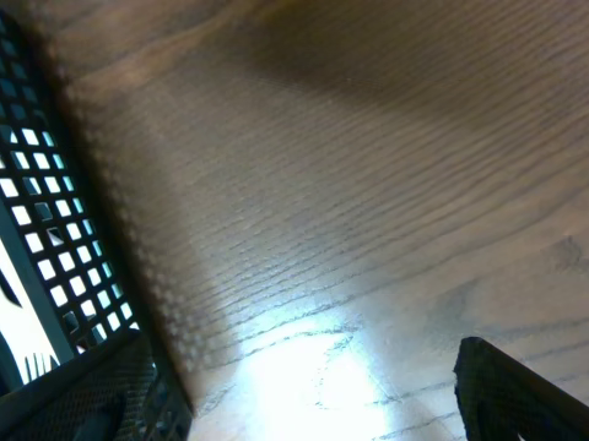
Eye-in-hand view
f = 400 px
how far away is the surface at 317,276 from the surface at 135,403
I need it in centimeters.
Approximately 14.8cm.

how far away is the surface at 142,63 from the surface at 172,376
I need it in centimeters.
Approximately 18.2cm.

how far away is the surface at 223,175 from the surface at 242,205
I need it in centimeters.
Approximately 1.9cm.

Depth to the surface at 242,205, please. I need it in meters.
Around 0.226m.

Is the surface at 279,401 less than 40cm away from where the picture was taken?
yes

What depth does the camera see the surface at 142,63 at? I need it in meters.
The depth is 0.218m.

